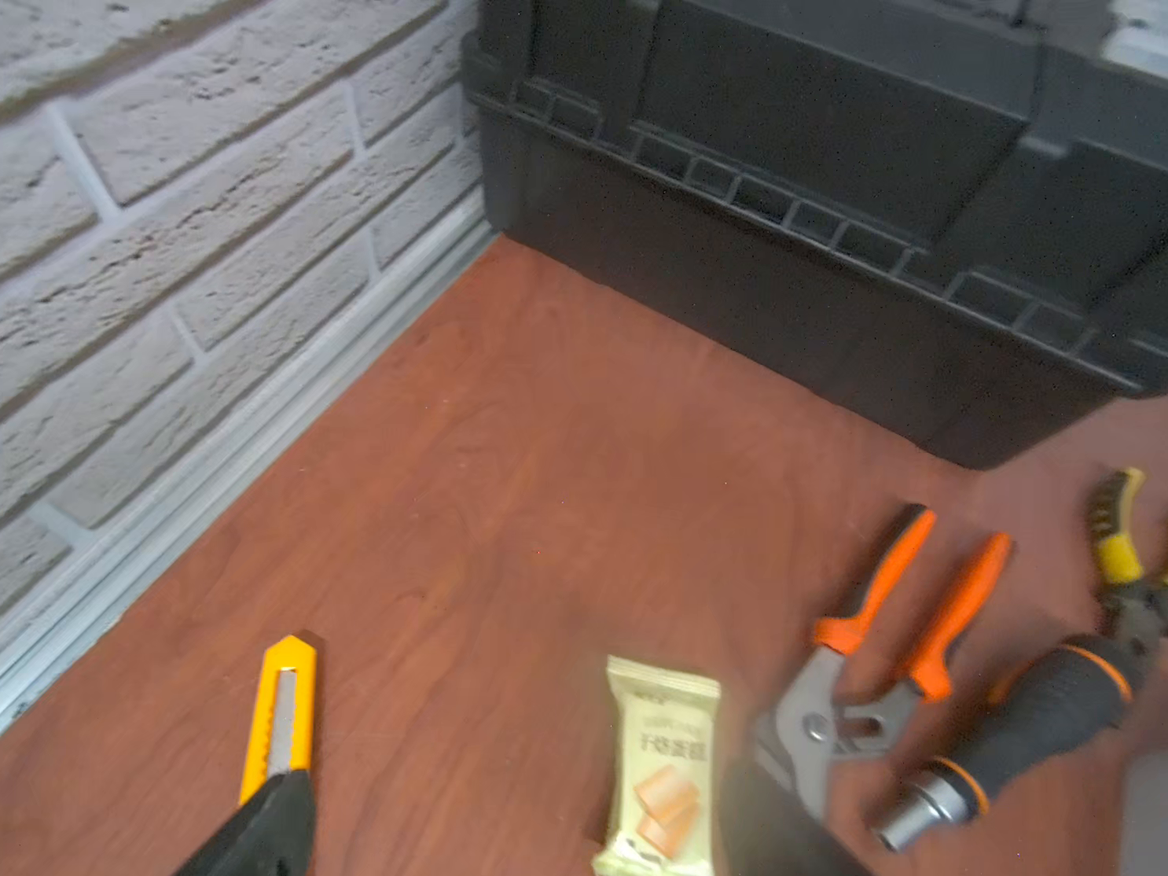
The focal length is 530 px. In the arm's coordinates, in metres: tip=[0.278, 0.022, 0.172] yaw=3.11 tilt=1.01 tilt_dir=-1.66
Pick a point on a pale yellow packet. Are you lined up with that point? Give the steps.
Pale yellow packet: pixel (659, 843)
Where the gripper would land if lowered vertically: (493, 801)
Gap right in the picture ≈ 0.069 m
Gap up in the picture ≈ -0.015 m
Picture right, in the arm's axes = (cos(yaw), sin(yaw)) = (cos(3.11), sin(3.11)) = (-1.000, 0.032)
Picture up, in the arm's axes = (-sin(yaw), cos(yaw)) = (-0.032, -1.000)
Move = gap right * picture right + gap up * picture up = 0.069 * (-1.000, 0.032) + (-0.015) * (-0.032, -1.000) = (-0.069, 0.017) m
Goal = tip + move = (0.278, 0.022) + (-0.069, 0.017) = (0.209, 0.039) m
Length of the move = sqrt((-0.069)^2 + 0.017^2) = 0.071 m
Lined up (within 0.02 m)? 0.071 >= 0.02, so no
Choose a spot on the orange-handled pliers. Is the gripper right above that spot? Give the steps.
Orange-handled pliers: pixel (801, 738)
Where the gripper would land if lowered vertically: (493, 801)
Gap right in the picture ≈ 0.141 m
Gap up in the picture ≈ 0.022 m
Picture right, in the arm's axes = (cos(yaw), sin(yaw)) = (cos(3.11), sin(3.11)) = (-1.000, 0.032)
Picture up, in the arm's axes = (-sin(yaw), cos(yaw)) = (-0.032, -1.000)
Move = gap right * picture right + gap up * picture up = 0.141 * (-1.000, 0.032) + 0.022 * (-0.032, -1.000) = (-0.142, -0.017) m
Goal = tip + move = (0.278, 0.022) + (-0.142, -0.017) = (0.136, 0.005) m
Length of the move = sqrt((-0.142)^2 + (-0.017)^2) = 0.143 m
Lined up (within 0.02 m)? 0.143 >= 0.02, so no
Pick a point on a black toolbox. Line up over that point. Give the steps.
Black toolbox: pixel (964, 221)
Where the gripper would land if lowered vertically: (493, 801)
Gap right in the picture ≈ 0.208 m
Gap up in the picture ≈ 0.214 m
Picture right, in the arm's axes = (cos(yaw), sin(yaw)) = (cos(3.11), sin(3.11)) = (-1.000, 0.032)
Picture up, in the arm's axes = (-sin(yaw), cos(yaw)) = (-0.032, -1.000)
Move = gap right * picture right + gap up * picture up = 0.208 * (-1.000, 0.032) + 0.214 * (-0.032, -1.000) = (-0.215, -0.207) m
Goal = tip + move = (0.278, 0.022) + (-0.215, -0.207) = (0.063, -0.185) m
Length of the move = sqrt((-0.215)^2 + (-0.207)^2) = 0.298 m
Lined up before the move (within 0.02 m)? 0.298 >= 0.02, so no
